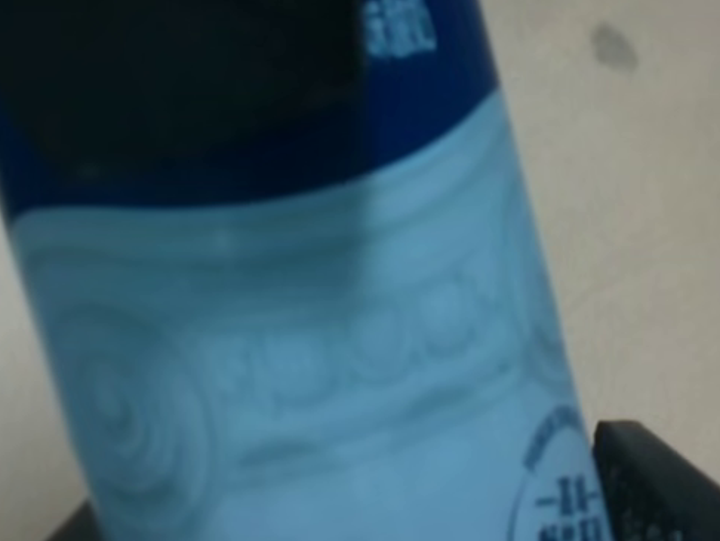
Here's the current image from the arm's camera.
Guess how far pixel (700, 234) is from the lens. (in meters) 0.366 meters
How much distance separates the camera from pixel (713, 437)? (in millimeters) 337 millimeters
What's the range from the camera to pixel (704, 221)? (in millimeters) 367 millimeters
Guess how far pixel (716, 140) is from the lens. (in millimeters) 377 millimeters
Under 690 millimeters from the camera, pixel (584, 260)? Yep
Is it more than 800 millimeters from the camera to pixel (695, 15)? Nope
